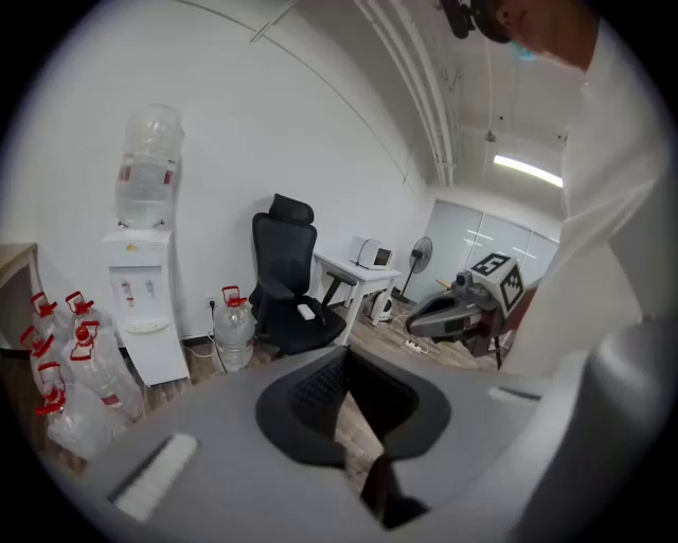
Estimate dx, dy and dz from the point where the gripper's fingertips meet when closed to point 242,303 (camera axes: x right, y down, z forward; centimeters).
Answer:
(-60.1, 14.6, 74.1)

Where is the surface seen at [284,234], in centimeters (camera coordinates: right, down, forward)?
(-39.8, -24.9, 106.2)

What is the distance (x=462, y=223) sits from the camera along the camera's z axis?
118.82 inches

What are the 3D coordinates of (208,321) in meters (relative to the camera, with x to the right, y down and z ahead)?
(-0.958, 0.369, 0.920)

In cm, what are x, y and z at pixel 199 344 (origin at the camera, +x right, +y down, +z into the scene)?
(-105.8, 55.0, 89.4)

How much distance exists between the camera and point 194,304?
2.683 feet

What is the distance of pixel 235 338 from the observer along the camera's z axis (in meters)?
0.80

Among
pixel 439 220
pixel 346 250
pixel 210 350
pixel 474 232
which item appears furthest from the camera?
pixel 439 220

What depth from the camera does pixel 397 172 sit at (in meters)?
2.16

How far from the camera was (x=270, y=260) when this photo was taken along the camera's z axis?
3.298 ft

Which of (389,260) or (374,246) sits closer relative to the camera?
(374,246)

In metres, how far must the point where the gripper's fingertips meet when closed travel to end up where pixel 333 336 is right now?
0.93

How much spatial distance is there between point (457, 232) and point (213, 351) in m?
4.36

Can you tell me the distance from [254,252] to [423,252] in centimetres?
313.0

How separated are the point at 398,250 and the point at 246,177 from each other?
9.475ft

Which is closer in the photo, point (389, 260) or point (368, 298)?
point (389, 260)

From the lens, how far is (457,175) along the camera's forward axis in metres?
2.98

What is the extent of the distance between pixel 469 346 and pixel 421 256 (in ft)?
10.72

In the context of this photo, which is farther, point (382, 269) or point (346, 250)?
point (346, 250)

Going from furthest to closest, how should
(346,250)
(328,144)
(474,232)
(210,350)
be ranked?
(474,232), (346,250), (328,144), (210,350)

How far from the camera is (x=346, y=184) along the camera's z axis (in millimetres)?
1481

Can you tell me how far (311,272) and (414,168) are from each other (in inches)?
109.73

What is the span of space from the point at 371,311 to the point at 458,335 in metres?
1.95

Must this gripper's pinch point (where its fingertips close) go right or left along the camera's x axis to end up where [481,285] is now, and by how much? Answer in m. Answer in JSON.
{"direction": "right", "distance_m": 0.207}

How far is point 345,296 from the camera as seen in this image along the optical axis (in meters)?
2.09

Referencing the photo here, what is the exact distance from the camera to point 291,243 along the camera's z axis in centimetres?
112.2

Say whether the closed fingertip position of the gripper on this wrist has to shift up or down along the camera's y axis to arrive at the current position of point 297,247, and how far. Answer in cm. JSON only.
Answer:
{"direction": "up", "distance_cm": 22.5}
